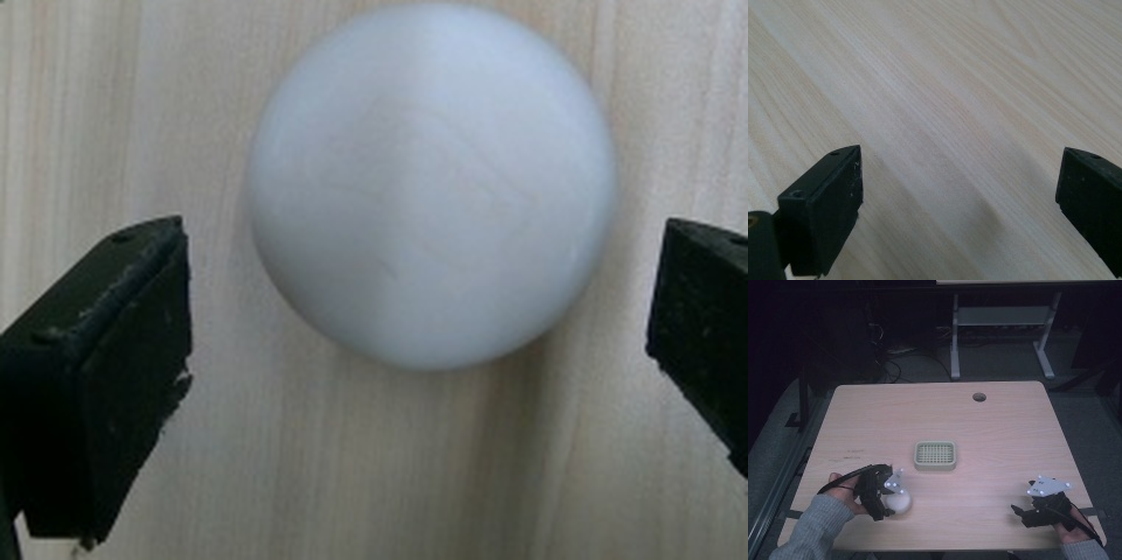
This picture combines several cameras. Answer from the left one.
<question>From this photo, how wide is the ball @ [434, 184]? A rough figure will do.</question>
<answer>Approx. 6 cm.</answer>
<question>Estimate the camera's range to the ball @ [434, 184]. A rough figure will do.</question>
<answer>Approx. 11 cm.</answer>
